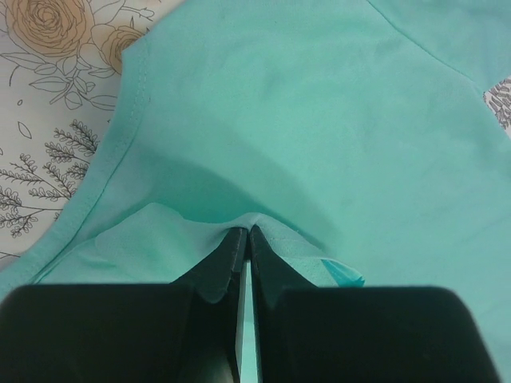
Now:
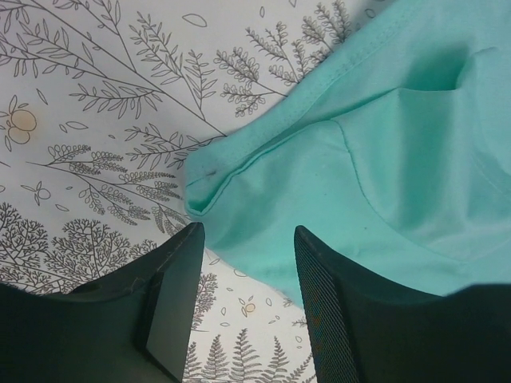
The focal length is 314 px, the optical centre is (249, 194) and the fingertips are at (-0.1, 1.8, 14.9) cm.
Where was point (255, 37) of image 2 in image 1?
[2, 172]
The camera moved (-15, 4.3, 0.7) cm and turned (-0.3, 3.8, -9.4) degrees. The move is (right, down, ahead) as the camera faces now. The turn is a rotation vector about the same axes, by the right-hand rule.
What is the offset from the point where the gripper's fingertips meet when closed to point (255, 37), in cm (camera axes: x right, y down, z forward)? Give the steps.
Same point in image 1: (2, 172)
Lens distortion: small
Without the rotation = (2, 172) rotated by (0.3, -3.8, 9.4) degrees = (-26, 125)
Shift in x = -26 - 255 = -281 px
Pixels from centre = -26 - 249 = -275 px
Depth = (focal length * move right - pixels from centre * move ahead) / shift = (314 * (-15) - (-275) * 0.7) / (-281) = (-4710 - (-192.5)) / (-281) = -4517.5 / (-281) = 16.1 cm
Right of the camera = (x - centre x) * depth / focal length = (255 - 249) * 16.1 / 314 = 0.3 cm
Down from the camera = (y - centre y) * depth / focal length = (37 - 194) * 16.1 / 314 = -8.1 cm
From the fingertips = (right, down, depth) - fingertips = (0.3, -8.1, 16.1) - (-0.1, 1.8, 14.9) = (0.4, -9.9, 1.2) cm
Is that point where the fingertips would close? no
